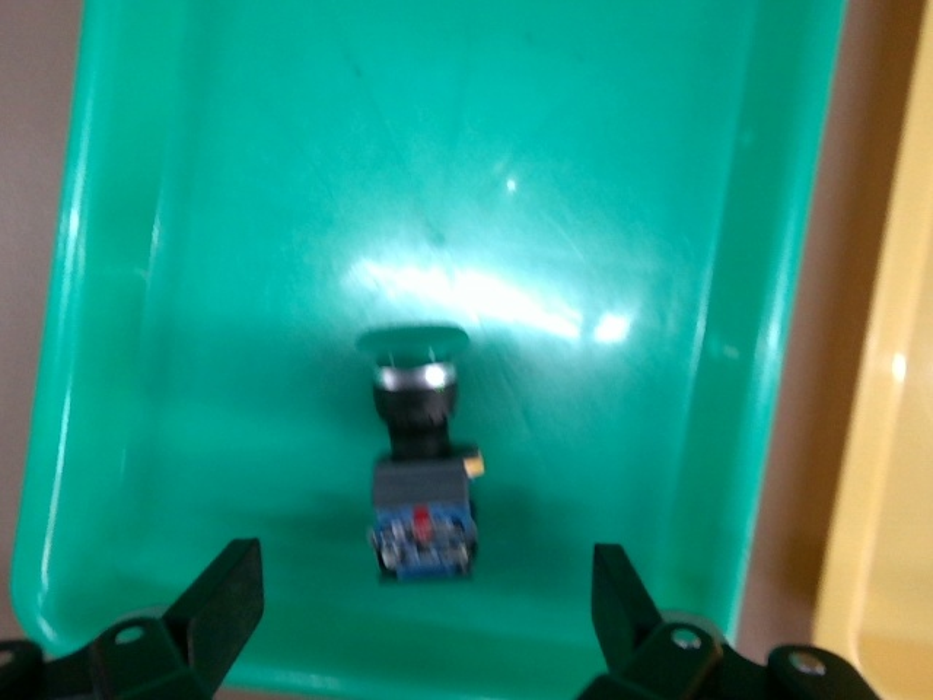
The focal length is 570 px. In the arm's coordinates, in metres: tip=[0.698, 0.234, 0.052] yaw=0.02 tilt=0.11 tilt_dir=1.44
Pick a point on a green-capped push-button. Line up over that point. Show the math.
Green-capped push-button: at (420, 468)
Where the gripper would land: (436, 528)
Gap right in the picture ≈ -0.006 m
Gap up in the picture ≈ 0.020 m
Picture right, in the arm's axes = (cos(yaw), sin(yaw)) = (cos(0.02), sin(0.02)) = (1.000, 0.020)
Picture up, in the arm's axes = (-sin(yaw), cos(yaw)) = (-0.020, 1.000)
Move = gap right * picture right + gap up * picture up = -0.006 * (1.000, 0.020) + 0.020 * (-0.020, 1.000) = (-0.006, 0.020) m
Goal = tip + move = (0.698, 0.234) + (-0.006, 0.020) = (0.692, 0.254) m
Distance to move = sqrt((-0.006)^2 + 0.020^2) = 0.021 m
Already lined up (within 0.02 m)? 0.021 >= 0.02, so no
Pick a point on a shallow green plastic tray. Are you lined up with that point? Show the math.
Shallow green plastic tray: at (701, 292)
Where the gripper would land: (436, 528)
Gap right in the picture ≈ 0.103 m
Gap up in the picture ≈ 0.081 m
Picture right, in the arm's axes = (cos(yaw), sin(yaw)) = (cos(0.02), sin(0.02)) = (1.000, 0.020)
Picture up, in the arm's axes = (-sin(yaw), cos(yaw)) = (-0.020, 1.000)
Move = gap right * picture right + gap up * picture up = 0.103 * (1.000, 0.020) + 0.081 * (-0.020, 1.000) = (0.101, 0.083) m
Goal = tip + move = (0.698, 0.234) + (0.101, 0.083) = (0.799, 0.317) m
Distance to move = sqrt(0.101^2 + 0.083^2) = 0.131 m
Lined up (within 0.02 m)? 0.131 >= 0.02, so no
